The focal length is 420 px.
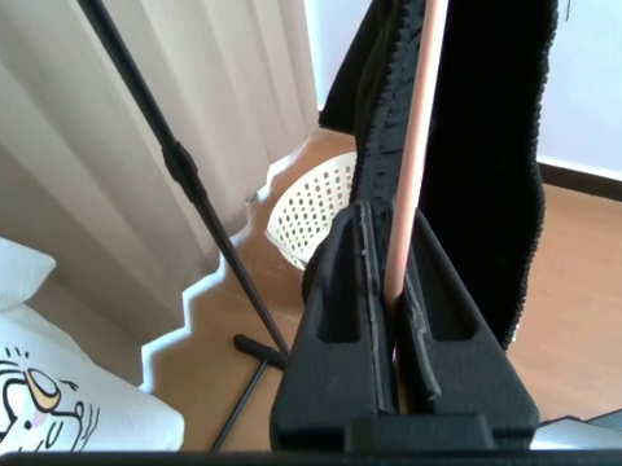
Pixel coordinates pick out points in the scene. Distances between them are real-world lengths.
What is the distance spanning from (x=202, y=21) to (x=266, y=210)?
2.280 ft

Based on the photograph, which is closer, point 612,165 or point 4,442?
point 4,442

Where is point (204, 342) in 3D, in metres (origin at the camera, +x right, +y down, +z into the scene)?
(-0.317, 0.328, 1.294)

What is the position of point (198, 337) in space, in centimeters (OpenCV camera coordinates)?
(-33.7, 31.6, 131.1)

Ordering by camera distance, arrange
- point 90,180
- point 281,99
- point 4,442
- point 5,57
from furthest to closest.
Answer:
point 281,99 → point 90,180 → point 5,57 → point 4,442

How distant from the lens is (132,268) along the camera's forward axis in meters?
1.054

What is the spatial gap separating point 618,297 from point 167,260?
1320 millimetres

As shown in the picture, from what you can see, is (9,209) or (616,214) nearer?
(9,209)

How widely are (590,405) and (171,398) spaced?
44.00 inches

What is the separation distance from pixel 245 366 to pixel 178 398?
20.1 cm

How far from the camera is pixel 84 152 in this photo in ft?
2.883

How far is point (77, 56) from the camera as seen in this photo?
0.778m

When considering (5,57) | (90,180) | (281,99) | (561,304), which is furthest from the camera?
(281,99)

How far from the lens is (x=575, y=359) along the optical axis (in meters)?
1.090

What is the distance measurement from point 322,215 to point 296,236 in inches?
4.90

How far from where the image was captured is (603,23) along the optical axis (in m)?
1.000

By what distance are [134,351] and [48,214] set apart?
525mm

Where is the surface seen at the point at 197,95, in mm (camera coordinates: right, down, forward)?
(-284, -351, 1091)

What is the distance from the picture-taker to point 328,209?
134.4 cm

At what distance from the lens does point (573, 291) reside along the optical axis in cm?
121.1

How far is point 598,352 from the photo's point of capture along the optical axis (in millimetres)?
1090

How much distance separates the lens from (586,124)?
47.98 inches

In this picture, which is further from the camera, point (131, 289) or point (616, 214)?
point (616, 214)
